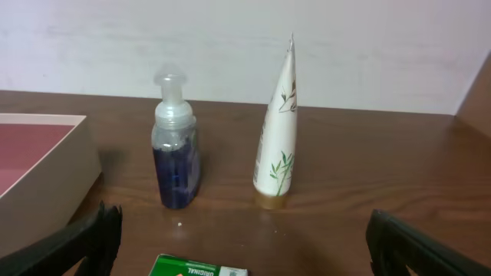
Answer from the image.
If a zoomed-in crop is centered on the white cap at pixel <174, 118> and I want it on the white tube instead, which way do I slide the crop, left or right? right
Would the green packet at pixel <169, 263> survive a crop that discards everything to the left of the gripper? no
In the camera image, which way does the gripper travel when it goes straight from the white cap at pixel <174, 118> over to the white tube: left or right? right
